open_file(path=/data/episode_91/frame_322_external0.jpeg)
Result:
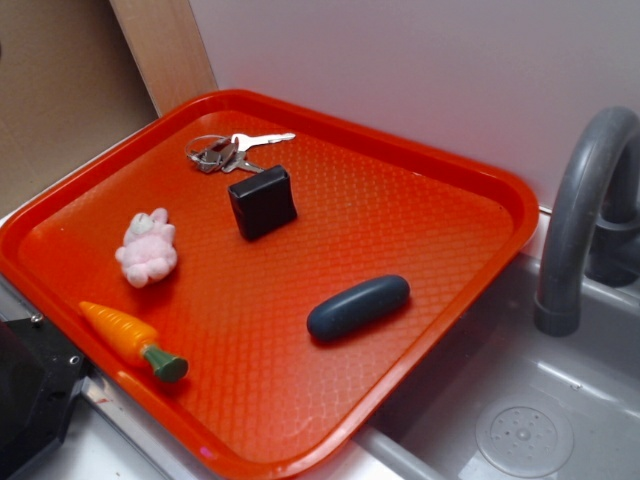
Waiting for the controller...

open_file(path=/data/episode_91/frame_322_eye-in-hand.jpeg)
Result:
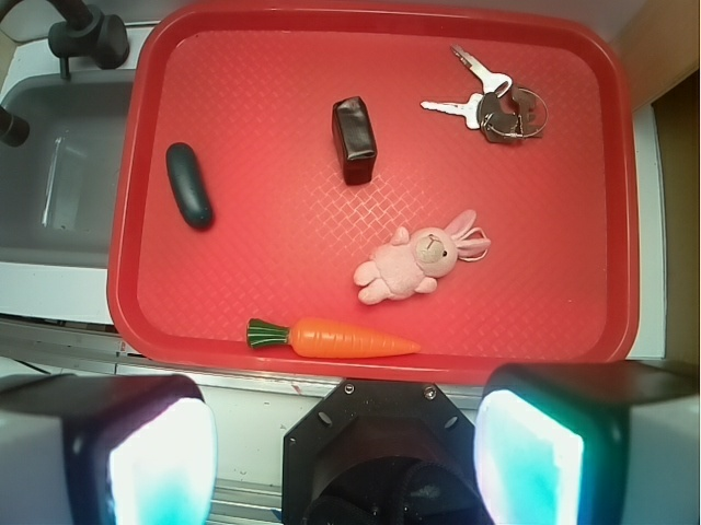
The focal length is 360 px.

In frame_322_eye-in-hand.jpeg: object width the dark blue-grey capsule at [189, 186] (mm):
23
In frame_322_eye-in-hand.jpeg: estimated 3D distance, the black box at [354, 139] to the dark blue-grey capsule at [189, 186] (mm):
129
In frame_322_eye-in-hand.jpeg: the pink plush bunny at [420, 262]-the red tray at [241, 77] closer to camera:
pink plush bunny
